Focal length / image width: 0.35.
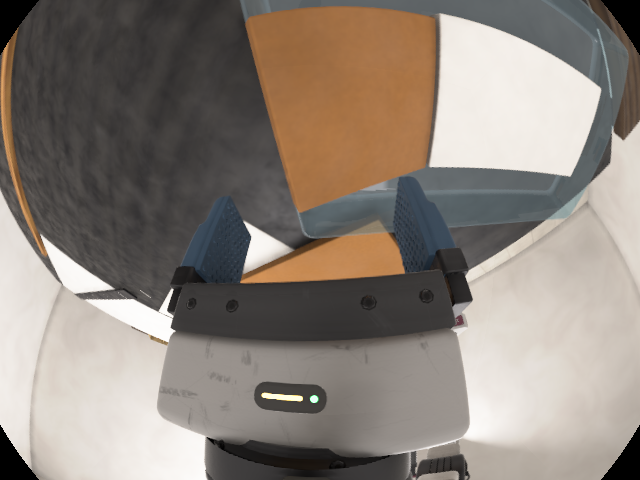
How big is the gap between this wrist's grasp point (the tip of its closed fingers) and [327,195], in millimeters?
43

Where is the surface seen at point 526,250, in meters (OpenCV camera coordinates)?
(2.011, 0.102, 1.507)

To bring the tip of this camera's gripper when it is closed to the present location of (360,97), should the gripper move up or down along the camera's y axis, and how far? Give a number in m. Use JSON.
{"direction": "up", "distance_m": 0.073}

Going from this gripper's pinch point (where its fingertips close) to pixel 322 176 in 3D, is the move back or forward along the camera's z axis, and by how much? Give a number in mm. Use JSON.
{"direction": "forward", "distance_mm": 25}

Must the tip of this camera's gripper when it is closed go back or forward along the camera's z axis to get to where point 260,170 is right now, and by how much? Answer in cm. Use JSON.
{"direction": "forward", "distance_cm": 8.9}

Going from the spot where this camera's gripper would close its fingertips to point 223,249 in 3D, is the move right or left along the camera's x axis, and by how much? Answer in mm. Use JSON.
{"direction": "left", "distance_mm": 48}

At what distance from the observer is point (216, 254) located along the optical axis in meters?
0.103

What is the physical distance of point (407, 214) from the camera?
3.94 inches

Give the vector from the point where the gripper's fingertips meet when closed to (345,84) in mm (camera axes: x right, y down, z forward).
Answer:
(18, -76, -18)

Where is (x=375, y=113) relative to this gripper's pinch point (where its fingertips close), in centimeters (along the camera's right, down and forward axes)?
(4.1, -6.9, 0.3)

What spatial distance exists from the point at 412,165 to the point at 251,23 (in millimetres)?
168

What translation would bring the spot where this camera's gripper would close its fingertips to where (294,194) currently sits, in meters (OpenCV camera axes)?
(-0.016, -0.015, 0.027)

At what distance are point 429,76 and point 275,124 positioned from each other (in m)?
0.123

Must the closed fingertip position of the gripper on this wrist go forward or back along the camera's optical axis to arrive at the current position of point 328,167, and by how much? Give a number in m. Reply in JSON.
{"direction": "forward", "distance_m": 0.021}

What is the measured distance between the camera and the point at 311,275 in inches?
13.59

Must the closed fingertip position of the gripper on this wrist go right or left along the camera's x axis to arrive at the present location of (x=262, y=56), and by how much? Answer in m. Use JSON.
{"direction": "left", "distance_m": 0.027}

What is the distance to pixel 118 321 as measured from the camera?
1310 millimetres

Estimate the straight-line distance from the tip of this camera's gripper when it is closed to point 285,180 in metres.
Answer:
0.115

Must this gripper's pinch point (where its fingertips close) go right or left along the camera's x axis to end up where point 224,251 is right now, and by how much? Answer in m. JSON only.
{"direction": "left", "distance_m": 0.048}

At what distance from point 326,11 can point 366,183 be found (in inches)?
5.20
